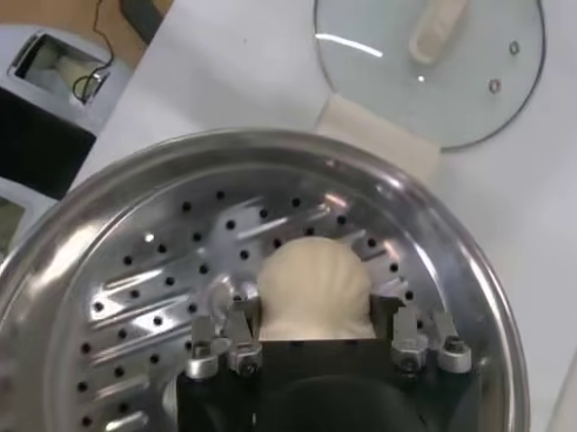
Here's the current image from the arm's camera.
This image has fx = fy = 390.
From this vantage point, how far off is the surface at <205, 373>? Around 14.4 cm.
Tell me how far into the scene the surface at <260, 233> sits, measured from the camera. Around 26.9 cm.
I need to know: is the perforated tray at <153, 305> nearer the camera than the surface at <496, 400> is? No.
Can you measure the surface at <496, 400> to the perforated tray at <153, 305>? Around 22.0 cm.
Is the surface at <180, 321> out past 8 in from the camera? Yes.
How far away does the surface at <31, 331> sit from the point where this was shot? Around 23.1 cm.
